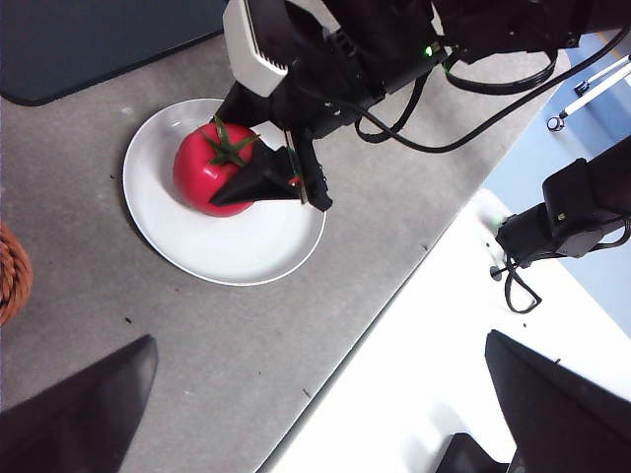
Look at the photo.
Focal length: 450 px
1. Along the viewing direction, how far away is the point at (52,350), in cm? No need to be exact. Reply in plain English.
The range from the camera to the point at (52,350) is 32 centimetres.
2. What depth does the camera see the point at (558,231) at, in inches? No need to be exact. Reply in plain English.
From where the picture was taken, the point at (558,231) is about 19 inches away.
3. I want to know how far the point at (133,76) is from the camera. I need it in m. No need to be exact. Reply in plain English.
Relative to the camera, the point at (133,76) sits at a depth of 0.42 metres.
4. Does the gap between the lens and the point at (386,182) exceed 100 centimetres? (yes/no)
no
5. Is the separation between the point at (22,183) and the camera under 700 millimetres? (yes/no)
yes
